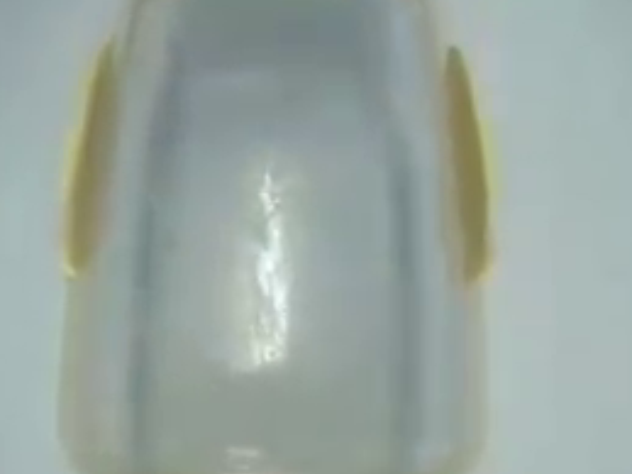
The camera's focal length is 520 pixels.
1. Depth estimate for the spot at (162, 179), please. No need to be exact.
20 centimeters
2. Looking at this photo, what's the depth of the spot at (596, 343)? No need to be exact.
20 centimeters
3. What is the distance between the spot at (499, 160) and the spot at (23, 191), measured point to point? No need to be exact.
21 centimeters
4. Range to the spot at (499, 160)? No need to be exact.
23 centimeters
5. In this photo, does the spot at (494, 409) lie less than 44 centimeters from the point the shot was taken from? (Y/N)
Y
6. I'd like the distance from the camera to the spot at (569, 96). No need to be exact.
24 centimeters
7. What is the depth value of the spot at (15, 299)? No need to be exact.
18 centimeters
